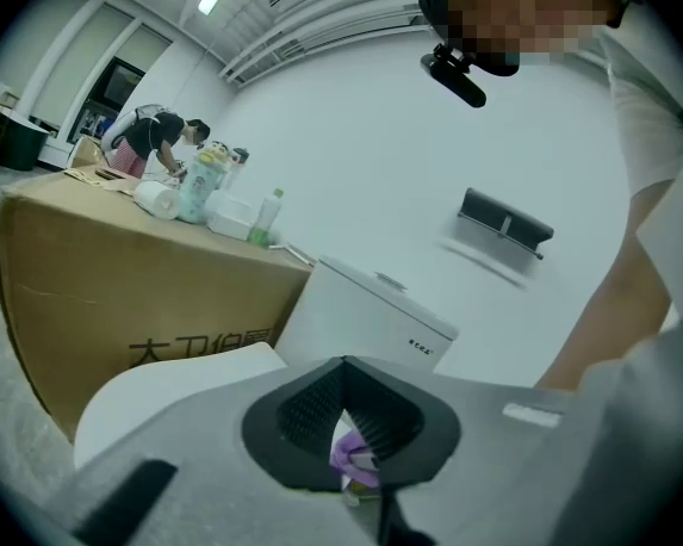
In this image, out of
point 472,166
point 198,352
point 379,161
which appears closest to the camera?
point 198,352

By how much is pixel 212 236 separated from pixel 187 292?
0.505 ft

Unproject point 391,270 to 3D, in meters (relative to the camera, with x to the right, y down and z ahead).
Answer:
(0.178, -0.010, 0.628)

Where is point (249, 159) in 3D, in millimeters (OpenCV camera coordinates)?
(-768, -957, 1260)

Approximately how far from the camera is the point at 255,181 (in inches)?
44.64

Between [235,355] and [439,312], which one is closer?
[235,355]

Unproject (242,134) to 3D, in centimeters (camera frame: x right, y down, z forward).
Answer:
(-104.6, -147.8, 147.7)

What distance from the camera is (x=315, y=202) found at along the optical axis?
0.835 metres

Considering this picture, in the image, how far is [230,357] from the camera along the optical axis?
0.357 meters

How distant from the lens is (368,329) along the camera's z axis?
372 millimetres

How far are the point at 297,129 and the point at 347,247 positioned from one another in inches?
39.32

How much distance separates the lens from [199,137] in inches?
48.69

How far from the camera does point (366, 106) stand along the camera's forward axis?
2.585 feet

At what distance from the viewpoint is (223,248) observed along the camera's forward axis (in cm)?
30.7

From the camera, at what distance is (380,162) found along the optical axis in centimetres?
70.2

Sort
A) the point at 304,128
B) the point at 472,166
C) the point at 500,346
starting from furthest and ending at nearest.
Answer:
the point at 304,128 → the point at 472,166 → the point at 500,346

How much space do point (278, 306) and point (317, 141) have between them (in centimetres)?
96.8

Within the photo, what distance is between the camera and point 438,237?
0.568 meters

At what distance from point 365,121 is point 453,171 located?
55.7cm

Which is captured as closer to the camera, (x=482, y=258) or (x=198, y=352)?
(x=198, y=352)

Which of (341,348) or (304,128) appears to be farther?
(304,128)

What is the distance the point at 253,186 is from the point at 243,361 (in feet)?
3.943

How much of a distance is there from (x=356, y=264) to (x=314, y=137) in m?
0.851
